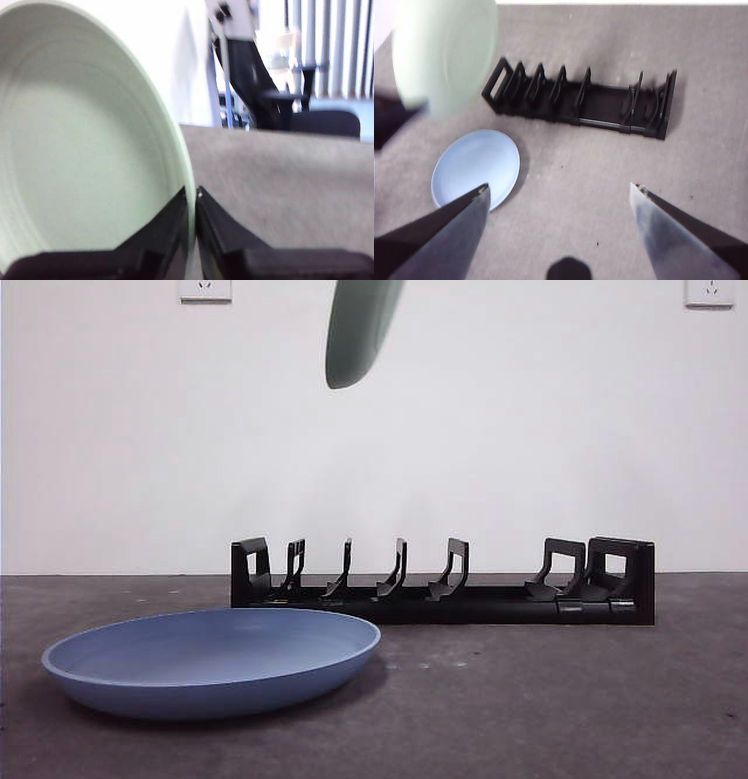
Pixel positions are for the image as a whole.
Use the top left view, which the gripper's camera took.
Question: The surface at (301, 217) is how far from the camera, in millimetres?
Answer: I'd say 526 mm.

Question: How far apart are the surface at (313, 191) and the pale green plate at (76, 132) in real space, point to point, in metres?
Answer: Just about 0.542 m.

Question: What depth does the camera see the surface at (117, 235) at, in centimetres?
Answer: About 16.4 cm from the camera.

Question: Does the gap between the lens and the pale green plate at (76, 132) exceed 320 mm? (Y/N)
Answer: N

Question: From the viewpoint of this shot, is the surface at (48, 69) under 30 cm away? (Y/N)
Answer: Y

